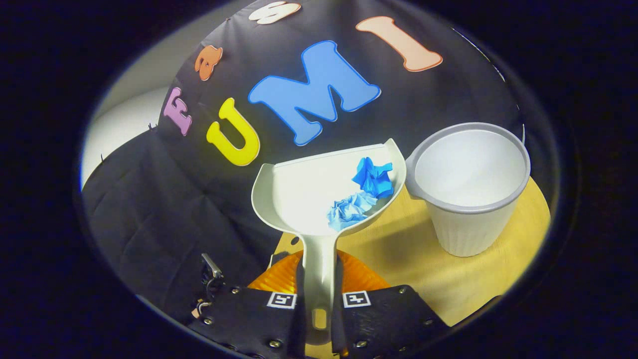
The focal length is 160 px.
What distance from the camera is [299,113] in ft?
1.702

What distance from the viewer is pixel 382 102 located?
0.441 m

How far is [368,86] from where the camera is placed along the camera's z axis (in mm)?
410

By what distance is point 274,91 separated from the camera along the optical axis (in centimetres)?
47.7

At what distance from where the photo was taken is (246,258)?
824mm

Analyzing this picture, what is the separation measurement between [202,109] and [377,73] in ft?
2.654

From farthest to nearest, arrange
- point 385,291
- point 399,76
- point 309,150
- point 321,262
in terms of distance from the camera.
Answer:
point 309,150, point 399,76, point 321,262, point 385,291

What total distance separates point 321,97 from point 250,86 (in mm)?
296

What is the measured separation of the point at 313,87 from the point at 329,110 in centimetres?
11.1

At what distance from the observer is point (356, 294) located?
6.5 cm

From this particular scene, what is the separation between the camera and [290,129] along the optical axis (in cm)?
56.0

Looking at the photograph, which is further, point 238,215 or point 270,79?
point 238,215

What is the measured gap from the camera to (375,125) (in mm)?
497

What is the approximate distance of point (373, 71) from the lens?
1.212 feet

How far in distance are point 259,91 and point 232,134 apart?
0.861ft

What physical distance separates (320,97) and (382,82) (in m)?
0.223

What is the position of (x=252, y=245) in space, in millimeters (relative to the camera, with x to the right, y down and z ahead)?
(-422, 438, 857)

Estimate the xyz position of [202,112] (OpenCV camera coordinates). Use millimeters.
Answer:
(-610, -413, 572)

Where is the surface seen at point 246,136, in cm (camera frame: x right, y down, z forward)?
(-32.0, -23.0, 61.6)

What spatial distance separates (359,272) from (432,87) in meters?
0.618

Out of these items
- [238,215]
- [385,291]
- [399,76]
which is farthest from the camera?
[238,215]

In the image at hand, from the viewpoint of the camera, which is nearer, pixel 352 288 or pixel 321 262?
pixel 352 288

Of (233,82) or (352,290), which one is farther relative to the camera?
(233,82)
